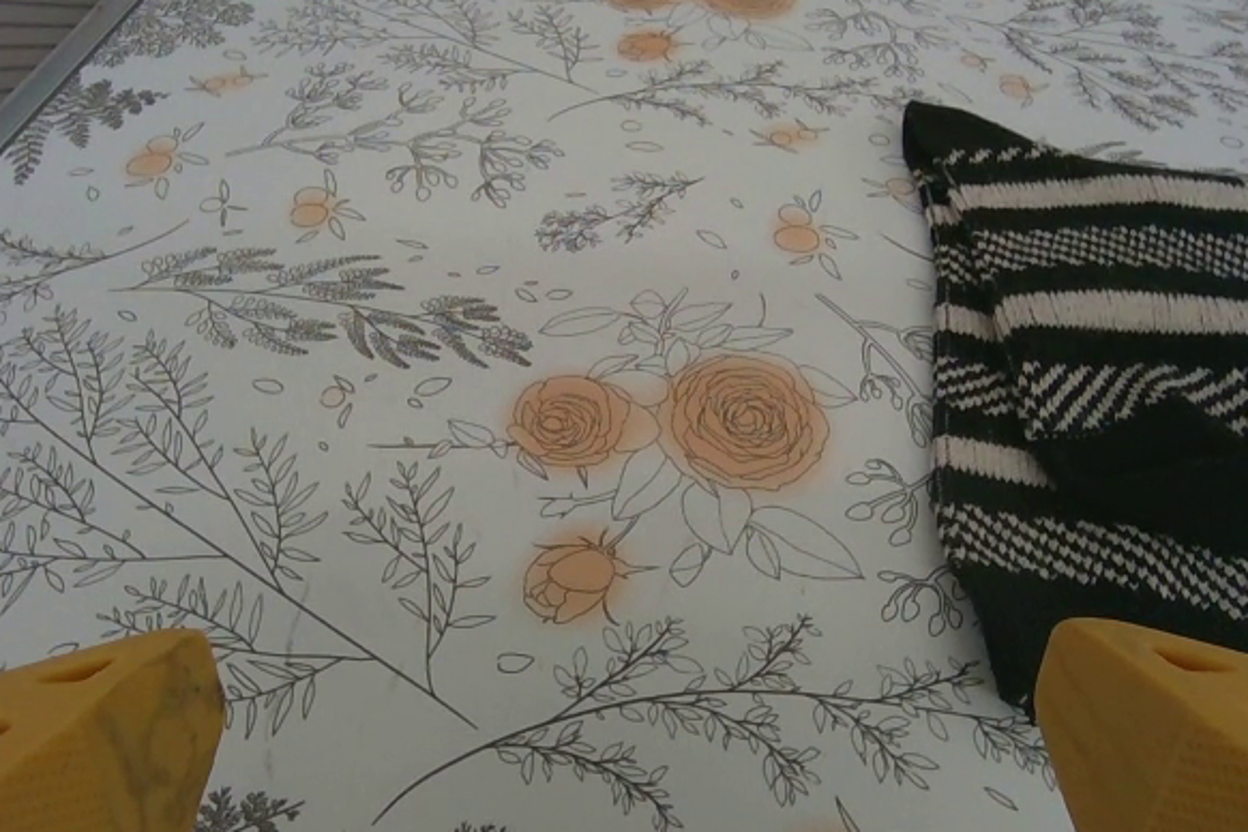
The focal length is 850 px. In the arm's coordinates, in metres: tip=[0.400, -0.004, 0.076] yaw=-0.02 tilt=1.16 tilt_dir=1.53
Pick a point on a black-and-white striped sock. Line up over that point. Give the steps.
Black-and-white striped sock: at (1103, 374)
Going straight down, the gripper lands at: (613, 816)
Gap right in the image ≈ 0.116 m
Gap up in the image ≈ 0.091 m
Image right, in the arm's axes = (cos(yaw), sin(yaw)) = (cos(-0.02), sin(-0.02)) = (1.000, -0.020)
Image up, in the arm's axes = (-sin(yaw), cos(yaw)) = (0.020, 1.000)
Move = gap right × image right + gap up × image up = 0.116 × (1.000, -0.020) + 0.091 × (0.020, 1.000) = (0.118, 0.089) m
Goal = tip + move = (0.400, -0.004) + (0.118, 0.089) = (0.518, 0.085) m
Distance to move = √(0.118² + 0.089²) = 0.148 m
Already lined up (within 0.02 m)? 0.148 ≥ 0.02, so no
